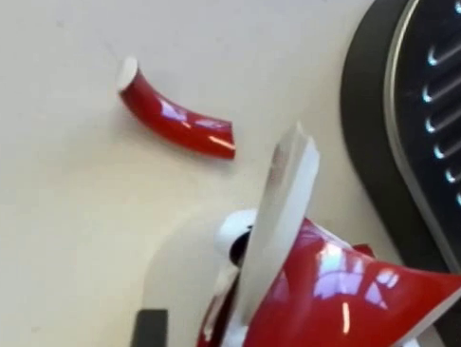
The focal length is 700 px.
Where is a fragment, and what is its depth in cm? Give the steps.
Pixel: (175, 125)
Edges: (118, 78), (234, 155)
Span in the image = √((234 − 118)² + (155 − 78)²) = 139 px
Real span ≈ 5.5 cm
Distance = focal length × real span ÷ span in the image = 700 × 5.5 ÷ 139 = 27.7 cm
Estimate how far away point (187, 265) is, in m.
0.244
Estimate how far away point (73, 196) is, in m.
0.270
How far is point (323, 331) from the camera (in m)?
0.208
